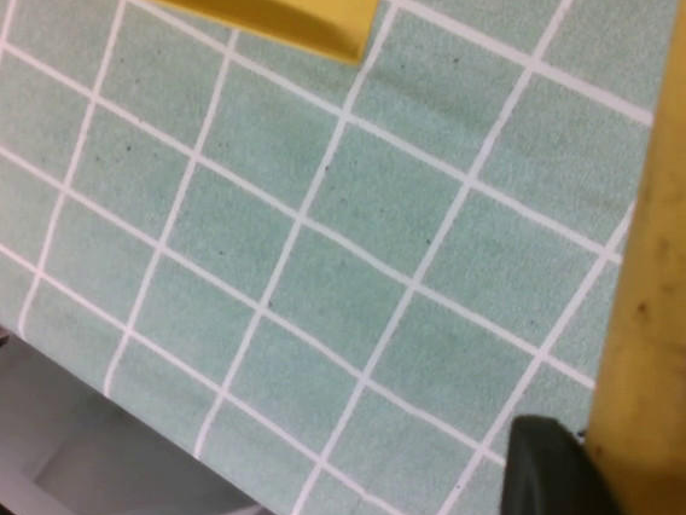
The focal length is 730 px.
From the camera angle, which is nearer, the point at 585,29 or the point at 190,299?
the point at 585,29

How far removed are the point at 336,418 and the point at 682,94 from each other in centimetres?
19.1

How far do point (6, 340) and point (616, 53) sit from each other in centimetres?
44.8

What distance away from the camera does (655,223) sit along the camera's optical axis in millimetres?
98

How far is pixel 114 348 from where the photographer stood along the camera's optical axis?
0.965ft

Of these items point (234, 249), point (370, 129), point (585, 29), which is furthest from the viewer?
point (234, 249)

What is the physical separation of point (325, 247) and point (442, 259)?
0.136ft

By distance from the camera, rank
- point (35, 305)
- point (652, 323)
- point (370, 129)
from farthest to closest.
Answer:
point (35, 305) → point (370, 129) → point (652, 323)

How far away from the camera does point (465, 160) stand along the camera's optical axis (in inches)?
9.15

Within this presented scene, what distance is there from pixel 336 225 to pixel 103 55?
0.108m

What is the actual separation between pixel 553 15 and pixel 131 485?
0.316 metres

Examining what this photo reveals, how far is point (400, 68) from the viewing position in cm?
23.5

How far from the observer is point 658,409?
0.306ft

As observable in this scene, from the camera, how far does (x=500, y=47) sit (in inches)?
8.80

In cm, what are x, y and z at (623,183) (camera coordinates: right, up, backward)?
(8.2, 2.2, -21.8)

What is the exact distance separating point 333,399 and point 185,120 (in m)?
0.114

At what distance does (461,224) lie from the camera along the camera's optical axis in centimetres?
23.6

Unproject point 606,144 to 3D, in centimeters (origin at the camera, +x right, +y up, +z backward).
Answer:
(7.7, 3.3, -21.8)

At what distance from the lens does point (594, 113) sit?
21.7cm

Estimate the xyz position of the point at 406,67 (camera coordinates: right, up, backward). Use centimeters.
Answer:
(2.0, 6.0, -23.4)

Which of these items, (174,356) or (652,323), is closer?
(652,323)

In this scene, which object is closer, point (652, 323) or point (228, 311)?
point (652, 323)

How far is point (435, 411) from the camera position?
0.250m
